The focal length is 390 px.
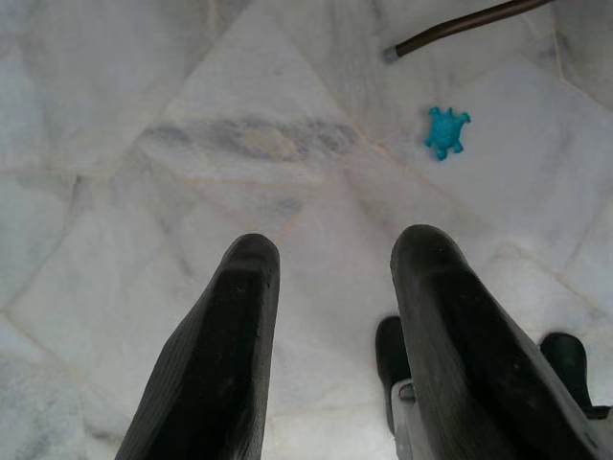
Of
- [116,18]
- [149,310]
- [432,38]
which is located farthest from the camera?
[116,18]

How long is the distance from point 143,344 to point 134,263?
0.144m

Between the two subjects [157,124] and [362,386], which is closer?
[362,386]

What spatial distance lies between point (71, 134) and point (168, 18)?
289 mm

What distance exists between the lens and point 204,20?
73.1 cm

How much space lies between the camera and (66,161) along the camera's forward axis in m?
0.718

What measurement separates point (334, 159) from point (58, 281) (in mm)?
542

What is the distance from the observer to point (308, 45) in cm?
70.8

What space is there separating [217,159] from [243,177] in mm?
59

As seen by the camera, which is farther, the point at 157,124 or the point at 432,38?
the point at 157,124

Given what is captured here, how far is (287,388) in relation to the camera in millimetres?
655

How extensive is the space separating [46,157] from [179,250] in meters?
0.317

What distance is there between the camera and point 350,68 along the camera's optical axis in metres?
0.697

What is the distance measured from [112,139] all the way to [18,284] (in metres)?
0.313

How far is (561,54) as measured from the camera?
0.680 metres

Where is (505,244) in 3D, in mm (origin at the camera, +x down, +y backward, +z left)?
(21, -656, -328)

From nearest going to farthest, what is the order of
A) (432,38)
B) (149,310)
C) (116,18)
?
(432,38) → (149,310) → (116,18)

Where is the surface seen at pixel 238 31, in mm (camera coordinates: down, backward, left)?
(-376, -721, 135)

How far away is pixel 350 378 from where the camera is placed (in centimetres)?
65.1

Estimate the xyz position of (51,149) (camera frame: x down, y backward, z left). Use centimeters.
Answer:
(-15.8, -72.4, 48.8)

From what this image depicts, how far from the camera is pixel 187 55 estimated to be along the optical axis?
0.725 metres

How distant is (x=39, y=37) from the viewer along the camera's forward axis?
0.785m
